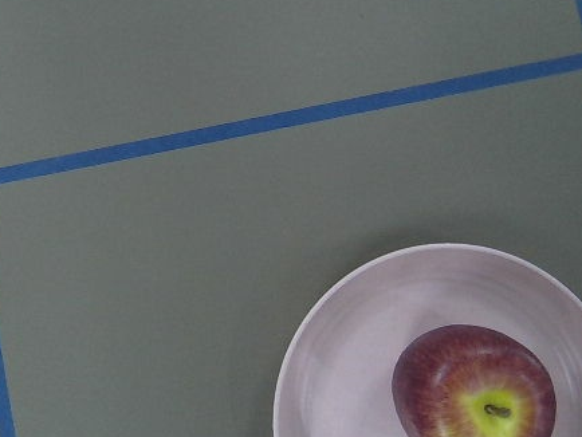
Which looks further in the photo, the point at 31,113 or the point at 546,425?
the point at 31,113

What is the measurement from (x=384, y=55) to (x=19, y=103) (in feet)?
0.761

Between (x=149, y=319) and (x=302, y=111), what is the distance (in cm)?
16.0

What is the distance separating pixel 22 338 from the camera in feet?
1.209

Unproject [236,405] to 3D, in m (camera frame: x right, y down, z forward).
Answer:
(-0.033, 0.113, 0.375)

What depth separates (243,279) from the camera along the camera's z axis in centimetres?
38.2

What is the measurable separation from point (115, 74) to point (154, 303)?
0.146 meters

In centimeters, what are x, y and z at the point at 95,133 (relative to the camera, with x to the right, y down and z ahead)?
(-12.2, -5.3, 38.2)

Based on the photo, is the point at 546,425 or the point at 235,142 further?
the point at 235,142

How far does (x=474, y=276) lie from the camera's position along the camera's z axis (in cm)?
37.9

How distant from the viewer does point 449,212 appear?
394mm

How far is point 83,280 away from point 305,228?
0.140 metres

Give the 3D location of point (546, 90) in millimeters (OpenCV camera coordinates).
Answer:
(159, -80, 405)

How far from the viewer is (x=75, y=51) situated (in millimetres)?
384

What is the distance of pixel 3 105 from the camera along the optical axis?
378mm

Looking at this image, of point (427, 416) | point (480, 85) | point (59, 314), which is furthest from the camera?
point (480, 85)

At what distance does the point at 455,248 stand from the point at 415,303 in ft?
0.140

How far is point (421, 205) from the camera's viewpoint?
0.393 metres

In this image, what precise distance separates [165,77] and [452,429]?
260 mm

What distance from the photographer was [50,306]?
14.61 inches

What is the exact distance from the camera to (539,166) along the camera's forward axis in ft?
1.314

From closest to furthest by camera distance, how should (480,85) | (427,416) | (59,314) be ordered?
1. (427,416)
2. (59,314)
3. (480,85)
